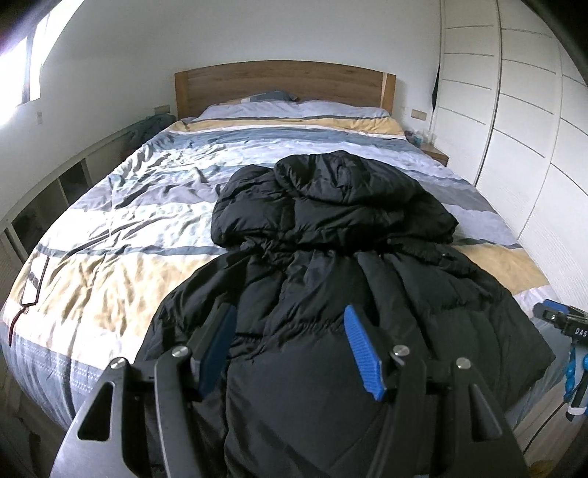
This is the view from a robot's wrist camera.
From where this photo was taken, how far away is the nightstand near (434, 151), in mm? A rough figure will do. Tell me briefly.
=> Somewhere near 1608 mm.
What distance separates the black puffer jacket near (331, 235) from the camera, in mm? A rough figure will do. Tell me briefly.
=> It's 353 mm away.
I'm trying to tell which is farther from the camera, the wooden headboard near (283, 85) or the bed near (121, 235). Tell me briefly.
=> The wooden headboard is more distant.
